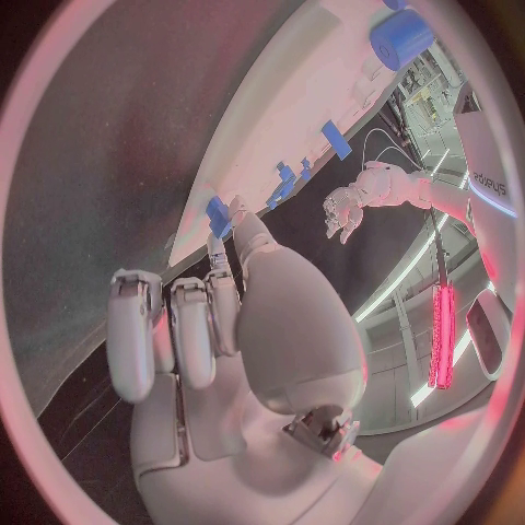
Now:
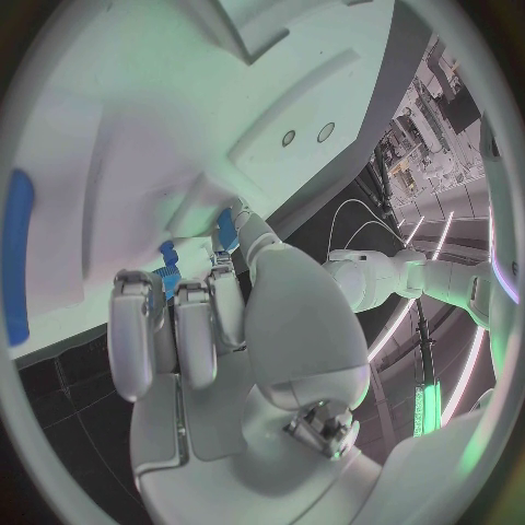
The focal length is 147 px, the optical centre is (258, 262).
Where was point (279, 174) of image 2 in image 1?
[347, 124]
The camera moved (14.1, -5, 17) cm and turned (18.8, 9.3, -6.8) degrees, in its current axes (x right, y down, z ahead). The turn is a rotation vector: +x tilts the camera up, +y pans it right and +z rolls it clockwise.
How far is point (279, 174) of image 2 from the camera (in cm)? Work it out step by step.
Same point in image 1: (347, 124)
Lens distortion: too large to triangulate
Depth by eye ≈ 13.7 cm
